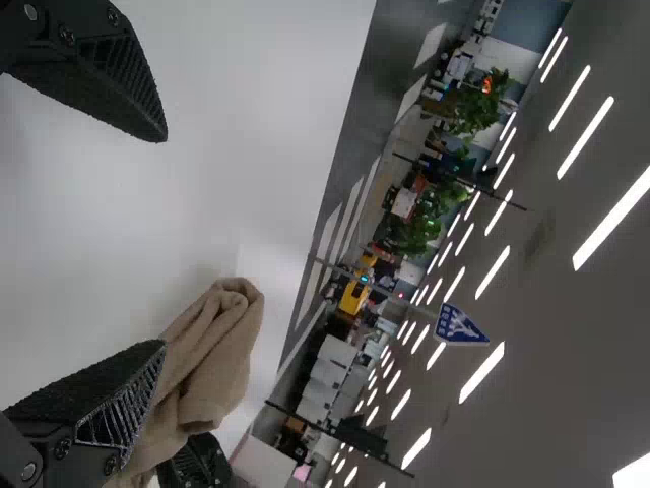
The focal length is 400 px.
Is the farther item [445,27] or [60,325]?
[445,27]

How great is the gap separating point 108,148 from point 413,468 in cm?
739.2

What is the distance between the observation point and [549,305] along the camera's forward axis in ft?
14.519

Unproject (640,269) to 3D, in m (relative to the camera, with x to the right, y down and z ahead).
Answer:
(2.494, 0.236, 3.116)

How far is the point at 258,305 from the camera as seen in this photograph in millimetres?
416

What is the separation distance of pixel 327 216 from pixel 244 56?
4658 millimetres

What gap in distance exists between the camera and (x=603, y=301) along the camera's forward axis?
11.265ft

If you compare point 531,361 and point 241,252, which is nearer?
point 241,252

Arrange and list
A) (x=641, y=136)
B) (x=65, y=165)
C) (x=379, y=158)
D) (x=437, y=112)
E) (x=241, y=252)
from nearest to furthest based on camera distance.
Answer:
(x=65, y=165) → (x=241, y=252) → (x=641, y=136) → (x=379, y=158) → (x=437, y=112)

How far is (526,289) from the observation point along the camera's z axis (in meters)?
5.315

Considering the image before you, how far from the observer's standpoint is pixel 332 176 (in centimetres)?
438.1

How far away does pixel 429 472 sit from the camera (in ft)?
18.429

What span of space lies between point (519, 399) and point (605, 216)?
2097 millimetres

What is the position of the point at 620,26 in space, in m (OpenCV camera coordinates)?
(4.810, -3.469, 6.432)

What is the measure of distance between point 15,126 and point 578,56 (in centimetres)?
1052.9

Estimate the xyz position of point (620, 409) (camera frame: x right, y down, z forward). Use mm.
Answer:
(2022, 1157, 2700)

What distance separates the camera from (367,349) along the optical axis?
35.710 feet

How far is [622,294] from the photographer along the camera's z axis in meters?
3.218

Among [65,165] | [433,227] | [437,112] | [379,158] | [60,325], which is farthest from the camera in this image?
[433,227]

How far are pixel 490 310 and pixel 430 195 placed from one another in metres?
6.780

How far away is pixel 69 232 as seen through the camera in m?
0.212

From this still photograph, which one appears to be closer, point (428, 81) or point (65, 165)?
point (65, 165)

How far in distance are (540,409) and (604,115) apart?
405.8 centimetres
